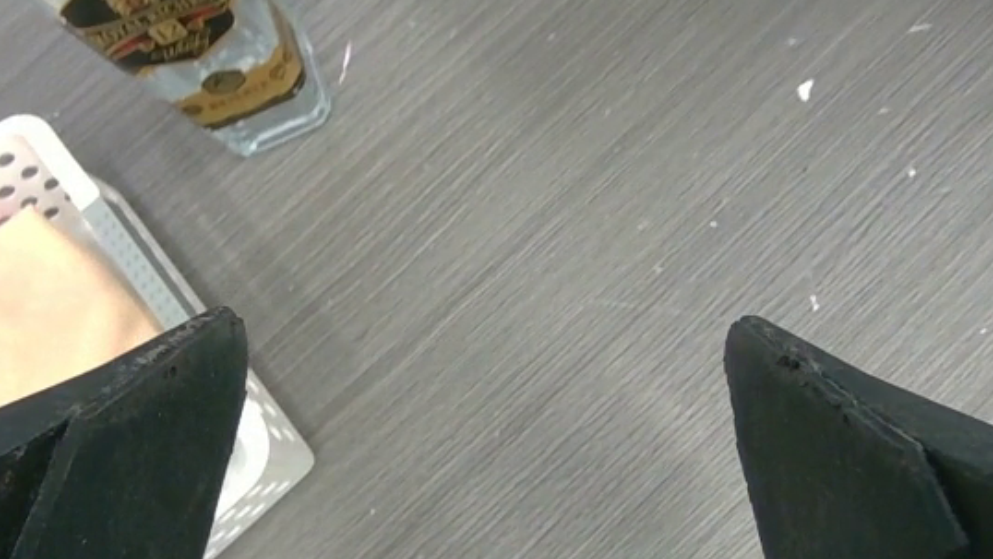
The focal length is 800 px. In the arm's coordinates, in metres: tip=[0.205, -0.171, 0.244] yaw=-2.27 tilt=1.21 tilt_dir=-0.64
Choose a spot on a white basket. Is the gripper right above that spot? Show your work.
White basket: at (15, 170)
Spot straight below the gripper: (574, 427)
Offset right in the picture: about -0.258 m
Offset up in the picture: about 0.117 m
Picture right, in the arm's axes = (cos(yaw), sin(yaw)) = (cos(-2.27), sin(-2.27)) = (-0.644, -0.765)
Picture up, in the arm's axes = (-sin(yaw), cos(yaw)) = (0.765, -0.644)
Move = offset right * picture right + offset up * picture up = -0.258 * (-0.644, -0.765) + 0.117 * (0.765, -0.644) = (0.256, 0.122) m
Target = tip + move = (0.205, -0.171) + (0.256, 0.122) = (0.461, -0.049) m
Distance to move = sqrt(0.256^2 + 0.122^2) = 0.284 m
Lined up (within 0.02 m)? 0.284 >= 0.02, so no
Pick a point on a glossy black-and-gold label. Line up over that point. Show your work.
Glossy black-and-gold label: at (152, 10)
Spot straight below the gripper: (574, 427)
Offset right in the picture: about -0.144 m
Offset up in the picture: about 0.144 m
Picture right, in the arm's axes = (cos(yaw), sin(yaw)) = (cos(-2.27), sin(-2.27)) = (-0.644, -0.765)
Picture up, in the arm's axes = (-sin(yaw), cos(yaw)) = (0.765, -0.644)
Move = offset right * picture right + offset up * picture up = -0.144 * (-0.644, -0.765) + 0.144 * (0.765, -0.644) = (0.203, 0.017) m
Target = tip + move = (0.205, -0.171) + (0.203, 0.017) = (0.408, -0.154) m
Distance to move = sqrt(0.203^2 + 0.017^2) = 0.204 m
Lined up to begin with (within 0.02 m)? 0.204 >= 0.02, so no
